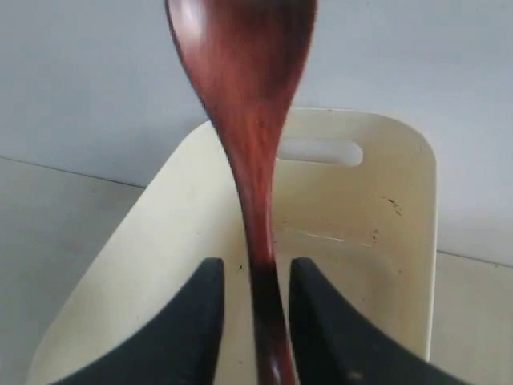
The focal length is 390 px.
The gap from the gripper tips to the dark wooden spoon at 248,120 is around 0.05 m.
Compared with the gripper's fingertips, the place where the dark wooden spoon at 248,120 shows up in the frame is higher.
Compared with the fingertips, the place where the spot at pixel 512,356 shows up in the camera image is lower.
